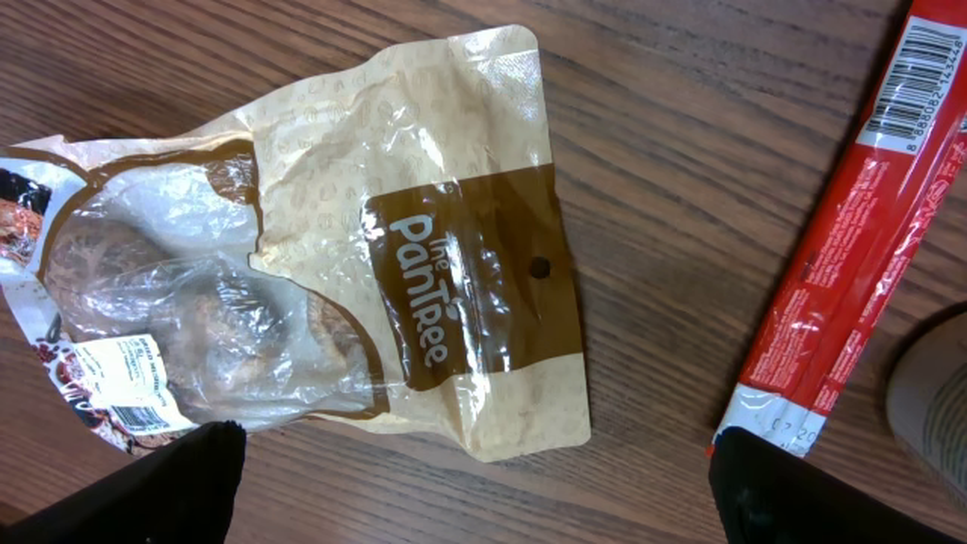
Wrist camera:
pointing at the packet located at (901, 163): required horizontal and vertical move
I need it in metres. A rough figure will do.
right by 0.12 m and up by 0.04 m
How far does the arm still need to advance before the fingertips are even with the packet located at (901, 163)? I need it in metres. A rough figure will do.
0.06 m
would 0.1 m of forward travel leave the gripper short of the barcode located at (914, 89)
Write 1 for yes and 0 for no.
0
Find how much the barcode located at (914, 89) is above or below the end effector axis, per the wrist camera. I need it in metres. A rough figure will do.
up by 0.06 m
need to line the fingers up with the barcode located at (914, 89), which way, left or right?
right
